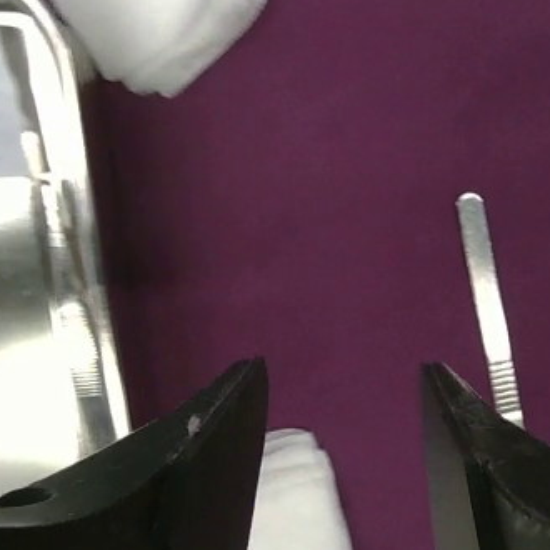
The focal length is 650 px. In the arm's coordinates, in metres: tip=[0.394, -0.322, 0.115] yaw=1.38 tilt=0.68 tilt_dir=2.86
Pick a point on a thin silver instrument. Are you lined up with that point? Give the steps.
Thin silver instrument: pixel (470, 205)
Spot straight below the gripper: (331, 293)
Offset right in the image ≈ 0.050 m
Offset up in the image ≈ 0.032 m
Image right, in the arm's axes = (cos(yaw), sin(yaw)) = (cos(1.38), sin(1.38)) = (0.190, 0.982)
Image up, in the arm's axes = (-sin(yaw), cos(yaw)) = (-0.982, 0.190)
Move = offset right · image right + offset up · image up = 0.050 · (0.190, 0.982) + 0.032 · (-0.982, 0.190) = (-0.022, 0.055) m
Target = tip + move = (0.394, -0.322) + (-0.022, 0.055) = (0.372, -0.267) m
Distance to move = √((-0.022)² + 0.055²) = 0.059 m
Lined up (within 0.02 m)? 0.059 ≥ 0.02, so no
